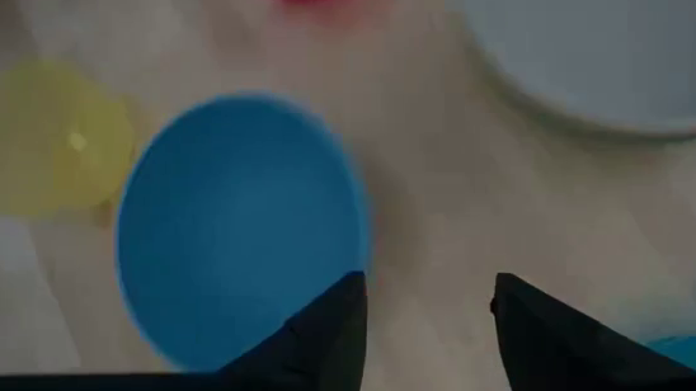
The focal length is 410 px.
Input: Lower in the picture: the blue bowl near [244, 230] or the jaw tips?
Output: The jaw tips.
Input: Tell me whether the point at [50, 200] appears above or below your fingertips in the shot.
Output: Above.
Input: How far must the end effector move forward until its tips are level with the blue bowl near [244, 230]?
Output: 0.168 meters.
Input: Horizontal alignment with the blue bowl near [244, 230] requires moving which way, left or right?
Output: Left.
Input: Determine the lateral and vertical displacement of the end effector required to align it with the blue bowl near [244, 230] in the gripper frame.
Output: Left by 0.108 meters / down by 0.050 meters.
